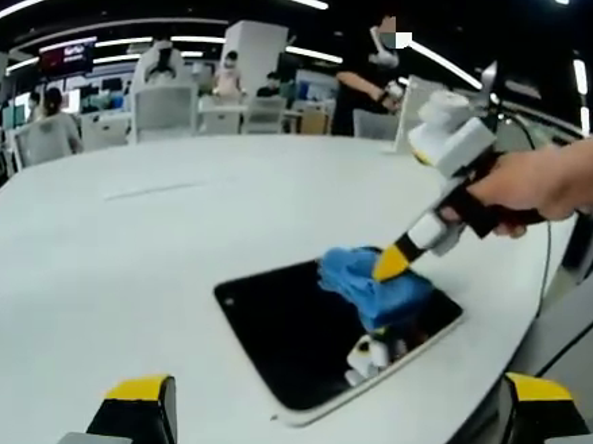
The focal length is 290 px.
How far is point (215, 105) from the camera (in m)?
2.588
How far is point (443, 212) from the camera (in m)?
0.238
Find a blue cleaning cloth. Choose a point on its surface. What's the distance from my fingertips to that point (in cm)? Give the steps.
Where the fingertips would meet: pixel (324, 363), depth ≈ 12.4 cm
Blue cleaning cloth: pixel (391, 301), depth ≈ 26.5 cm
Ahead = object depth - fingertip depth = 26.5 - 12.4 = 14.1 cm
Right of the fingertips ≈ 6.1 cm
Down from the fingertips ≈ -0.4 cm
Total distance = √(ahead² + right² + down²) = √(14.1² + 6.1² + (-0.4)²) = 15.4 cm
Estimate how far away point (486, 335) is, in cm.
27.1
